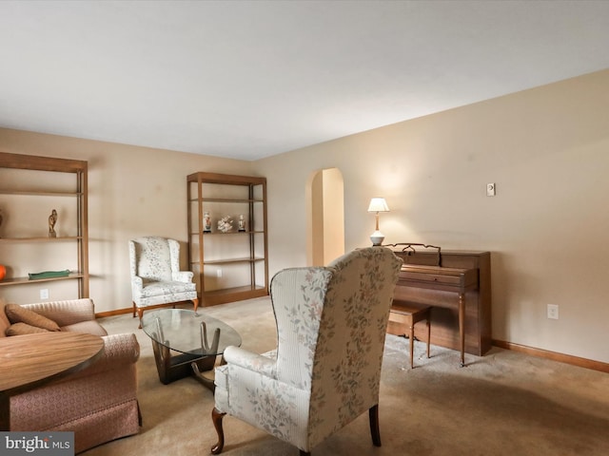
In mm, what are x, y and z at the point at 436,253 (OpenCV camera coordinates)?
(1232, 236, 3252)

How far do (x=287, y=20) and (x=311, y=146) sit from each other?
3041 millimetres

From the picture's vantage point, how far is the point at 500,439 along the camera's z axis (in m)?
1.84

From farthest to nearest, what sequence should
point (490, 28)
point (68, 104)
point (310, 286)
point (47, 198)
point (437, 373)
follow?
1. point (47, 198)
2. point (68, 104)
3. point (437, 373)
4. point (490, 28)
5. point (310, 286)

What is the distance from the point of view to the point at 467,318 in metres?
3.05

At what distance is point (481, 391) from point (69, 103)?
4050mm

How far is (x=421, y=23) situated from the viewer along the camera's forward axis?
1960 mm

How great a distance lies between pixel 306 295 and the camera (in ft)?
4.36

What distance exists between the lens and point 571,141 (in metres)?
2.74

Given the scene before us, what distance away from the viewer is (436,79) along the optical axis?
2713 millimetres

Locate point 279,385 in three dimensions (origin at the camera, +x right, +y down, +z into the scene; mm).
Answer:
(-107, 668, 1476)

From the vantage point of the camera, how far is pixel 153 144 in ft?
15.6

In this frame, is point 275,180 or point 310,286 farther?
point 275,180

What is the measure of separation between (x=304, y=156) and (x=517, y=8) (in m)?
3.40

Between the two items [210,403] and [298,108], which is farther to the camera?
[298,108]

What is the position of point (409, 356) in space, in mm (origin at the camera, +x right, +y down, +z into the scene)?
(908, 1114, 3004)

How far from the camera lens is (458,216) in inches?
135

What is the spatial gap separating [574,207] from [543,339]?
112 cm

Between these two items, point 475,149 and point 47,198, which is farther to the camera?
point 47,198

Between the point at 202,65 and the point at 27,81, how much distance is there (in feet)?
4.60

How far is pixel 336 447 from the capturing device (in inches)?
70.2

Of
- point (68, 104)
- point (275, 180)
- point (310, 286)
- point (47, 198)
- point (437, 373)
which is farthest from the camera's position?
point (275, 180)

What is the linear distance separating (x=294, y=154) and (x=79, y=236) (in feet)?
9.85
